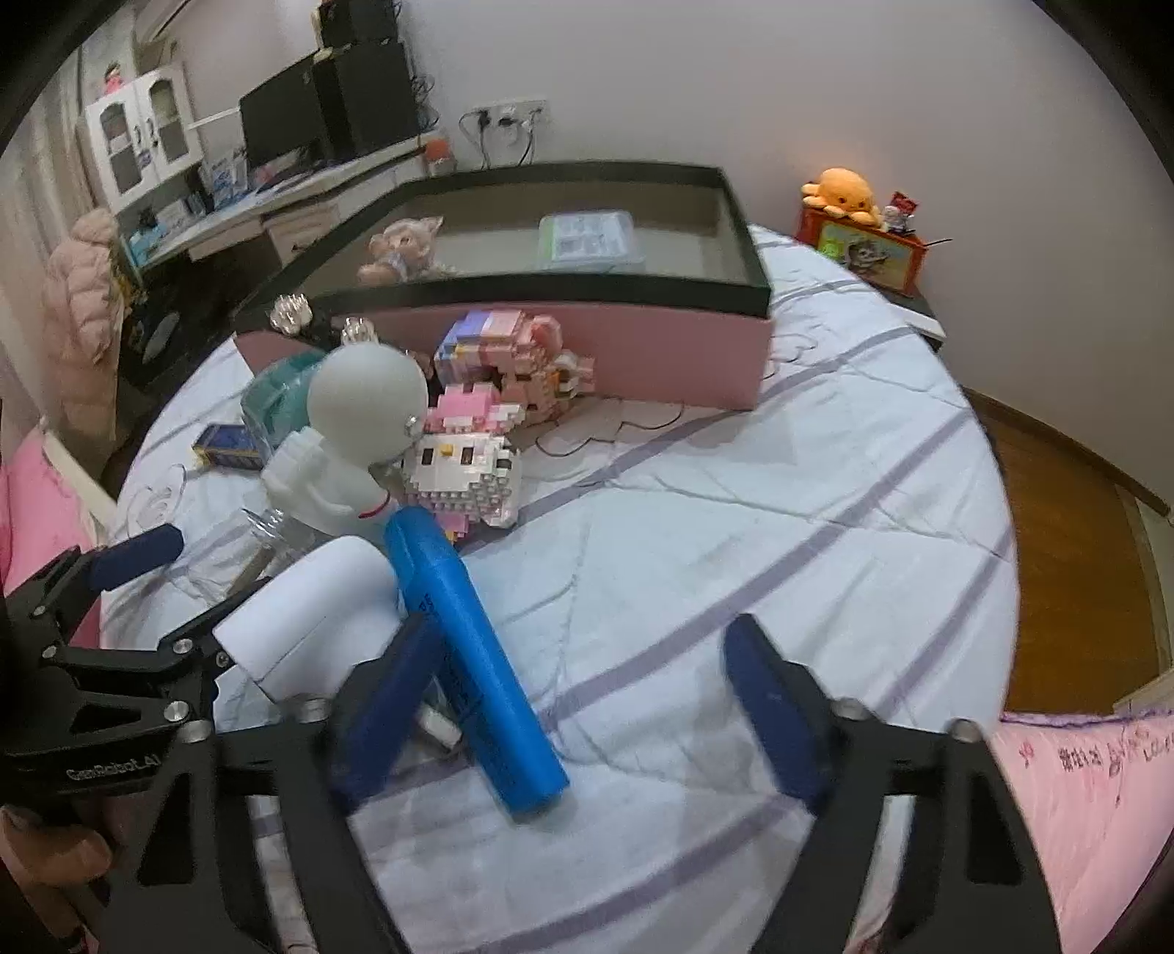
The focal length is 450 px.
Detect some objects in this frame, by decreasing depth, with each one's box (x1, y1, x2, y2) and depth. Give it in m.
orange octopus plush: [802, 167, 881, 226]; 0.736 m
pink plush toy: [358, 216, 453, 286]; 0.243 m
clear plastic box: [539, 210, 644, 272]; 0.220 m
pink and black box: [234, 162, 773, 409]; 0.158 m
pink block toy: [434, 310, 594, 424]; 0.156 m
white astronaut figurine: [261, 341, 428, 542]; 0.131 m
blue marker: [385, 506, 569, 812]; 0.102 m

